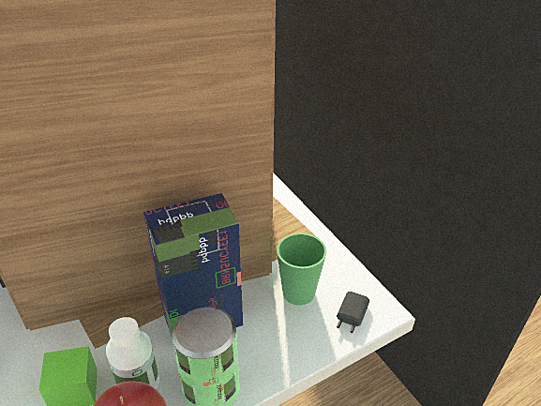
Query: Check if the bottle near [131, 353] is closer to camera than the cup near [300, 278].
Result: Yes
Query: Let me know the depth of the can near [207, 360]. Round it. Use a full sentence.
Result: The range from the camera to the can near [207, 360] is 21 inches.
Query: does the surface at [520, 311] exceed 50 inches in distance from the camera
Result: No
